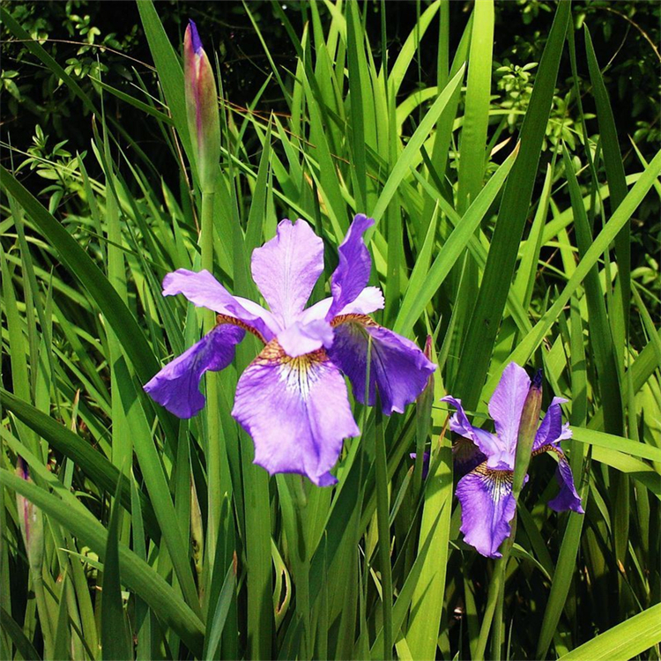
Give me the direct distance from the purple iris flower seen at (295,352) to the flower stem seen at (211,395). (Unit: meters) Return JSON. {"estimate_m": 0.05}
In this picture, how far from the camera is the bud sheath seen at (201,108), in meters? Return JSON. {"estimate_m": 0.33}
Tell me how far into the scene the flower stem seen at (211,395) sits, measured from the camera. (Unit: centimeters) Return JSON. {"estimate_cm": 33}
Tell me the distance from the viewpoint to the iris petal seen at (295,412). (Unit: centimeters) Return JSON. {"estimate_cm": 29}
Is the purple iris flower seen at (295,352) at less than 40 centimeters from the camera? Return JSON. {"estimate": true}
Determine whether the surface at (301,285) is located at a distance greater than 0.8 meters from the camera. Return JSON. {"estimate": false}
